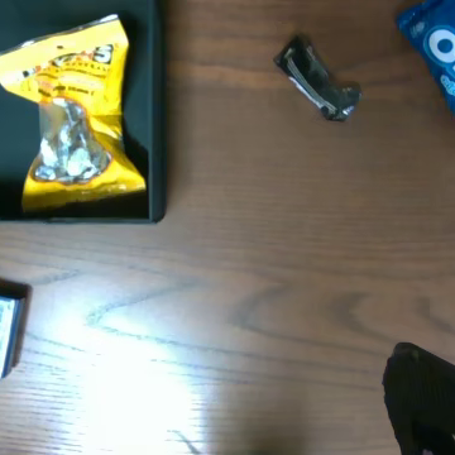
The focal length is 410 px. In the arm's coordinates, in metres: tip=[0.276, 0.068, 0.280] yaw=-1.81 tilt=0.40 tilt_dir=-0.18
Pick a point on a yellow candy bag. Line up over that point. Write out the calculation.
Yellow candy bag: at (62, 70)
Where the gripper would land: (192, 254)
Offset right in the image ≈ -0.107 m
Offset up in the image ≈ 0.154 m
Image right, in the arm's axes = (cos(yaw), sin(yaw)) = (cos(-1.81), sin(-1.81)) = (-0.237, -0.972)
Image up, in the arm's axes = (-sin(yaw), cos(yaw)) = (0.972, -0.237)
Move = offset right × image right + offset up × image up = -0.107 × (-0.237, -0.972) + 0.154 × (0.972, -0.237) = (0.175, 0.068) m
Target = tip + move = (0.276, 0.068) + (0.175, 0.068) = (0.451, 0.136) m
Distance to move = √(0.175² + 0.068²) = 0.188 m
Already lined up (within 0.02 m)? 0.188 ≥ 0.02, so no
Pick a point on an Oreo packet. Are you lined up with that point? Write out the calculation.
Oreo packet: at (437, 24)
Where the gripper would land: (192, 254)
Offset right in the image ≈ 0.200 m
Offset up in the image ≈ 0.195 m
Image right, in the arm's axes = (cos(yaw), sin(yaw)) = (cos(-1.81), sin(-1.81)) = (-0.237, -0.972)
Image up, in the arm's axes = (-sin(yaw), cos(yaw)) = (0.972, -0.237)
Move = offset right × image right + offset up × image up = 0.200 × (-0.237, -0.972) + 0.195 × (0.972, -0.237) = (0.142, -0.241) m
Target = tip + move = (0.276, 0.068) + (0.142, -0.241) = (0.418, -0.173) m
Distance to move = √(0.142² + (-0.241)²) = 0.280 m
Lined up (within 0.02 m)? 0.280 ≥ 0.02, so no
